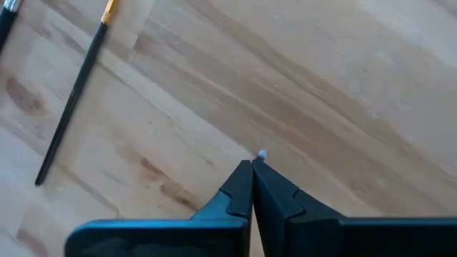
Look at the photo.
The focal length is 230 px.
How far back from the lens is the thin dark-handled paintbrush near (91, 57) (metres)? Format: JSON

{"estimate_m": 0.139}

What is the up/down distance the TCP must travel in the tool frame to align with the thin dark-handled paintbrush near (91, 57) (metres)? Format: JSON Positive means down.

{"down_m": -0.047}

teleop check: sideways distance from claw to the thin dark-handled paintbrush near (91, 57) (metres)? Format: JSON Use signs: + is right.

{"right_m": -0.097}

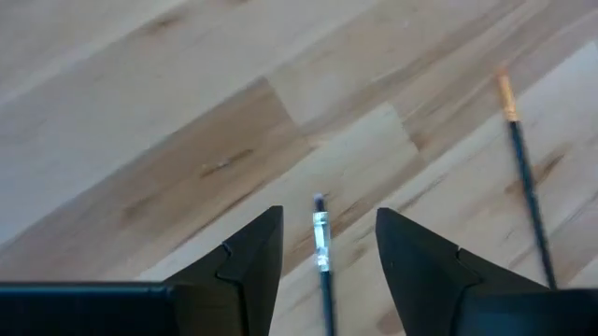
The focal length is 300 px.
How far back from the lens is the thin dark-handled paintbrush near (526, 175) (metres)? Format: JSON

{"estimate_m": 0.190}

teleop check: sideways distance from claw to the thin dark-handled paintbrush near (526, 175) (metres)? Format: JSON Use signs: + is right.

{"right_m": 0.133}

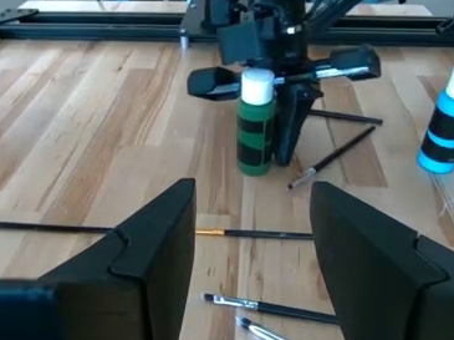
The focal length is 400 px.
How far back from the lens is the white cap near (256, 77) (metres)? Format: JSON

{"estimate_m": 0.341}

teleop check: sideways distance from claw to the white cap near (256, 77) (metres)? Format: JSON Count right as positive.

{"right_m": 0.021}

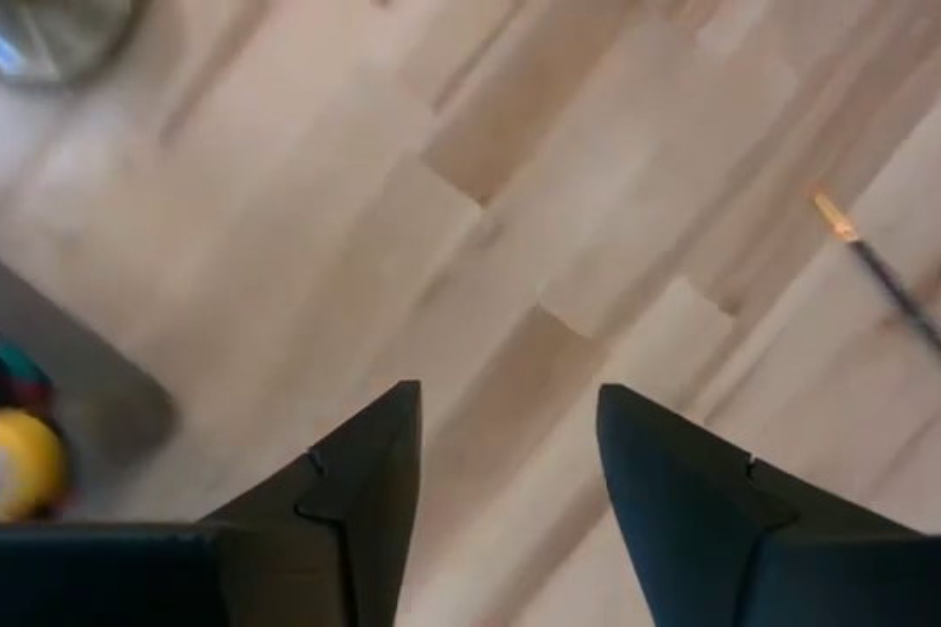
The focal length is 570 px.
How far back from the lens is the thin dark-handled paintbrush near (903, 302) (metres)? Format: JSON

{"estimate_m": 0.261}

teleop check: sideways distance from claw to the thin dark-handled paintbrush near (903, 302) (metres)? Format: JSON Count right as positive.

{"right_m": 0.198}

